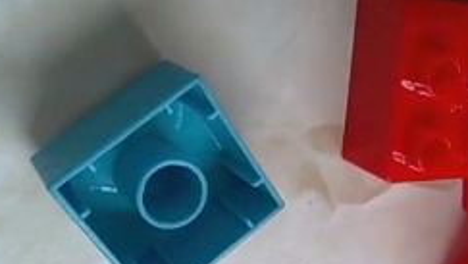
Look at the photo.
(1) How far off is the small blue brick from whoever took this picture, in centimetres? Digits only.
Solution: 13.8
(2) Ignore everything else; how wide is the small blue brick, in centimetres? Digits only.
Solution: 3.1
